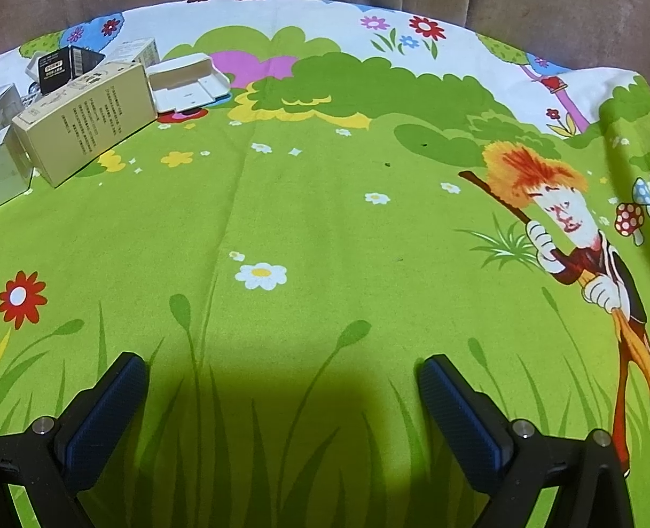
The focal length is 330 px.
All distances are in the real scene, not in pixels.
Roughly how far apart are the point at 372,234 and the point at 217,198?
0.080 meters

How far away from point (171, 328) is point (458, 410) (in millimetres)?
105

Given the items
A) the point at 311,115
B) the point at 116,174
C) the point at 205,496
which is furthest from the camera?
the point at 311,115

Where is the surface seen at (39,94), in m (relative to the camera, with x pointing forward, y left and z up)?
(0.182, 0.251, 0.156)

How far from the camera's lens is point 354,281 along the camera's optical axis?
0.138 m

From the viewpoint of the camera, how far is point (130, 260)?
0.434ft

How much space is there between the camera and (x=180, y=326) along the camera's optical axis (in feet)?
0.383

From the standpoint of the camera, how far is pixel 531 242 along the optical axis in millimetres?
166

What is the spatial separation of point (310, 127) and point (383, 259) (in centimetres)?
11.6

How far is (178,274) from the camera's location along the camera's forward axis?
131mm

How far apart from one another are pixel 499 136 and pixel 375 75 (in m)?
0.126

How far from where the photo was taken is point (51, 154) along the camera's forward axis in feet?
0.476

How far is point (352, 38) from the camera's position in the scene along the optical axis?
0.928 ft

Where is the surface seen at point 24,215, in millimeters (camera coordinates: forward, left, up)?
(143, 189, 31)

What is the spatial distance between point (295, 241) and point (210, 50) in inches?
10.32

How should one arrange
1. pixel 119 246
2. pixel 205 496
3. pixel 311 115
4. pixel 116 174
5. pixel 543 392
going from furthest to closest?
pixel 311 115, pixel 116 174, pixel 119 246, pixel 543 392, pixel 205 496

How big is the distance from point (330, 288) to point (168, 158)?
0.133m

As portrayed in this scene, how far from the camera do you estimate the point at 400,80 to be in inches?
10.64

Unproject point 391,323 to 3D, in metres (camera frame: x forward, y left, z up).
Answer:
(0.128, -0.027, -0.023)

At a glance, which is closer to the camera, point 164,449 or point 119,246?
point 164,449

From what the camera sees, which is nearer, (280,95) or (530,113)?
(280,95)

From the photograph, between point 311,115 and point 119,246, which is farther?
point 311,115

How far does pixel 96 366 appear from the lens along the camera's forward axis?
10.1 cm
